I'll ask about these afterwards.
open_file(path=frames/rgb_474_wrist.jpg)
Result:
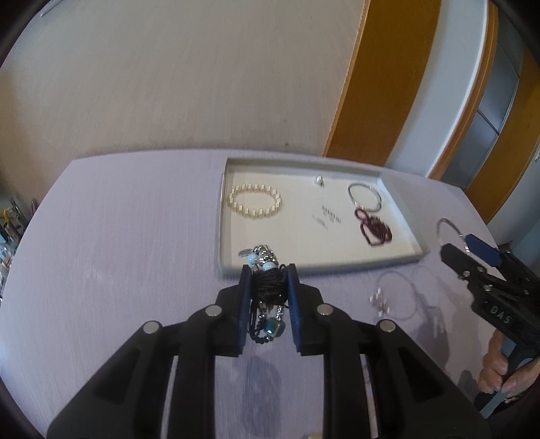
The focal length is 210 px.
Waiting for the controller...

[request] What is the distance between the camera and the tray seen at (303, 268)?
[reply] About 211 mm.
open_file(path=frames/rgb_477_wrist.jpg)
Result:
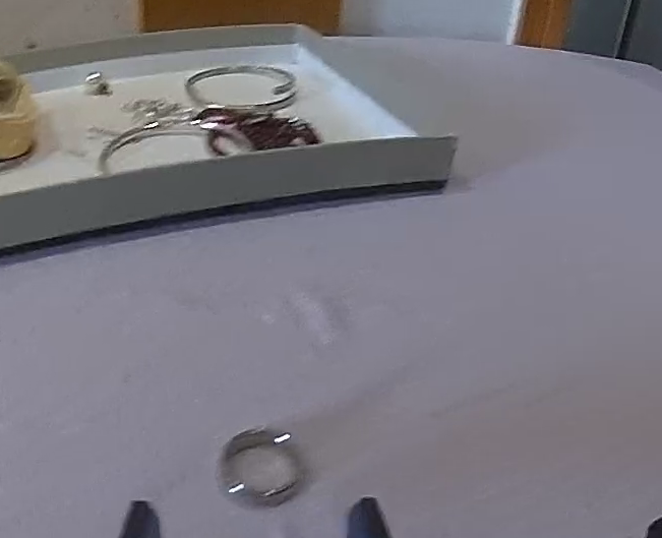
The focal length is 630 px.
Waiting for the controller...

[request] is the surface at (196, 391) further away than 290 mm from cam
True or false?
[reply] false
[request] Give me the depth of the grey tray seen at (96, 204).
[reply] That's 222 mm.
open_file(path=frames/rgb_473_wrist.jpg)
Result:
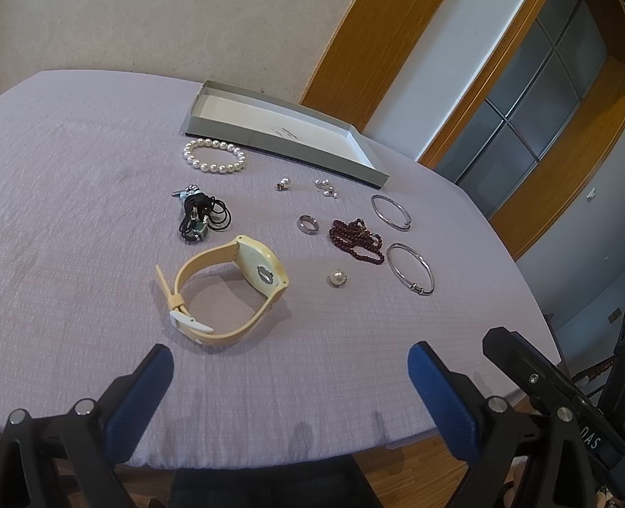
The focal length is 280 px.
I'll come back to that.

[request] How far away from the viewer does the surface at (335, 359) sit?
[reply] Around 191 mm.
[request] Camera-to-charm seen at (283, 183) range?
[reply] It's about 299 mm away.
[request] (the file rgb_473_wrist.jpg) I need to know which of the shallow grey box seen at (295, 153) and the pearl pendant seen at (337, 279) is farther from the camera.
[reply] The shallow grey box, it's more distant.
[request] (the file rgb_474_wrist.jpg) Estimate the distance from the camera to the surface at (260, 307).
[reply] Estimated at 103 mm.
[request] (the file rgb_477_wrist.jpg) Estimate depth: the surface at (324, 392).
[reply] The depth is 185 mm.
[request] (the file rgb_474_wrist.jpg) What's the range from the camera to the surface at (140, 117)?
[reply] About 312 mm from the camera.
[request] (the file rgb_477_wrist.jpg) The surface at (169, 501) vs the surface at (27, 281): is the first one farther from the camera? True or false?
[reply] false
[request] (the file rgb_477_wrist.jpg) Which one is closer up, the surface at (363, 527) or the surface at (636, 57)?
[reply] The surface at (363, 527) sits closer.
